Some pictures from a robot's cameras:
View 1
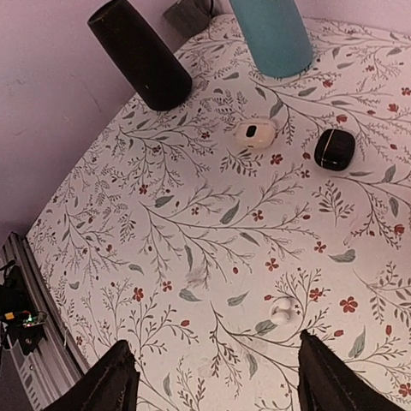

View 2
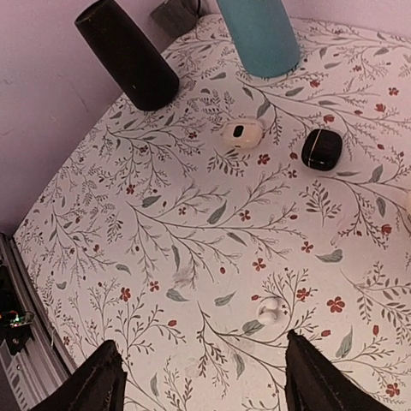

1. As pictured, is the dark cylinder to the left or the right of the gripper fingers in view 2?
left
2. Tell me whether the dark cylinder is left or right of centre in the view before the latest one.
left
